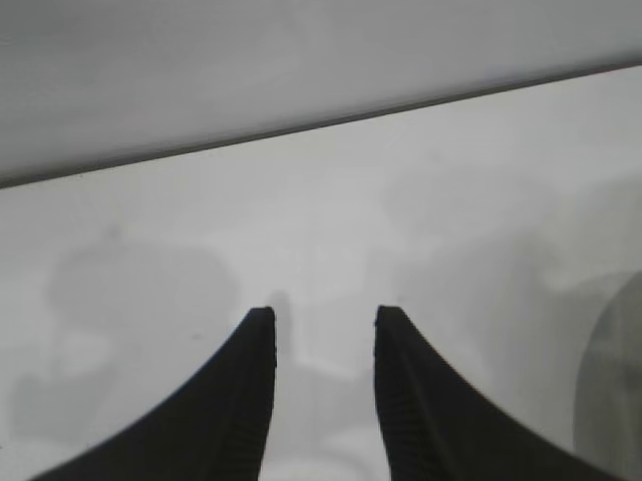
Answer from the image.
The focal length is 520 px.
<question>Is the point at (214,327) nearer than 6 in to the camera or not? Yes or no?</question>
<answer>No</answer>
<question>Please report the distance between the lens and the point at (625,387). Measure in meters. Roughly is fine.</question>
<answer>About 0.29 m</answer>
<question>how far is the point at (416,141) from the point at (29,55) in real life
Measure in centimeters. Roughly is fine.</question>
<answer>About 19 cm</answer>
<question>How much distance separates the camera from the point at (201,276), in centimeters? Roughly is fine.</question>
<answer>About 26 cm</answer>
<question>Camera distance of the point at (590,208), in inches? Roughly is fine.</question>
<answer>About 12 in</answer>
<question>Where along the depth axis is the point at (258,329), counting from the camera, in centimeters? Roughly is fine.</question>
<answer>About 11 cm</answer>
